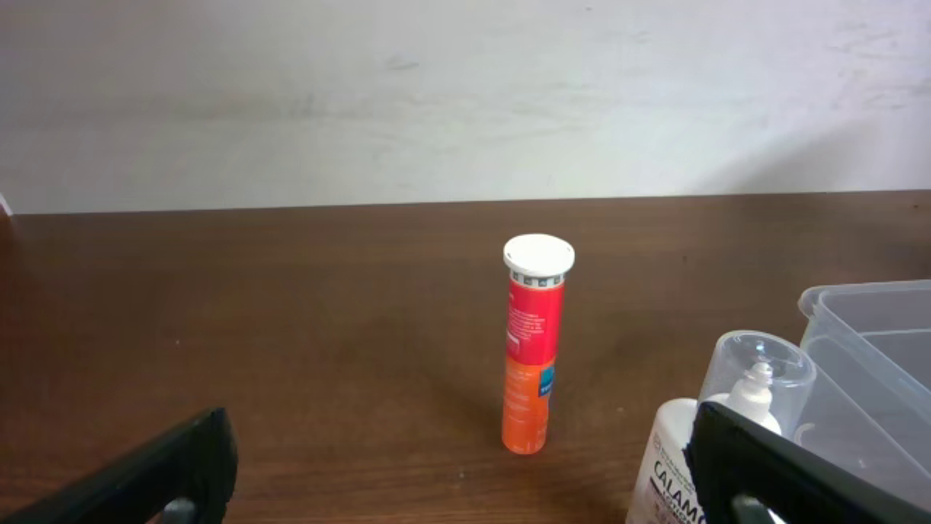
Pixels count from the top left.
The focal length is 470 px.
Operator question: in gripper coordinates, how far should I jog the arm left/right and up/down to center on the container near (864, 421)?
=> right: 204 millimetres and down: 106 millimetres
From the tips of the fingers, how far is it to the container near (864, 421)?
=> roughly 254 millimetres
